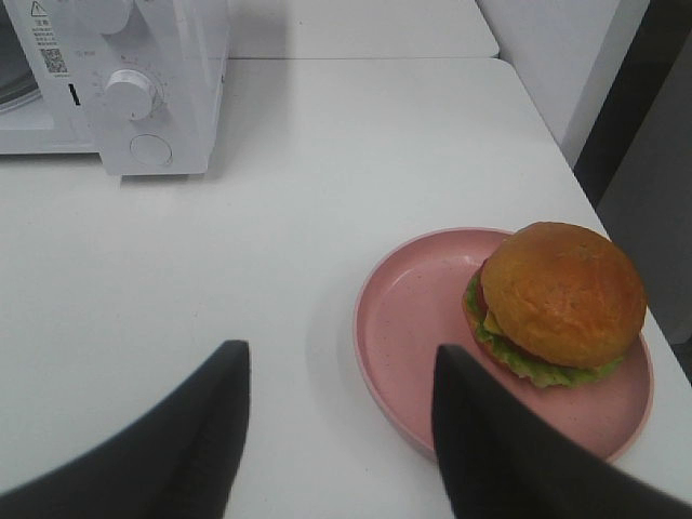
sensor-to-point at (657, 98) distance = 1.07 m.
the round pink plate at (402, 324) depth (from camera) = 0.41 m.
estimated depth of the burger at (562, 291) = 0.33 m.
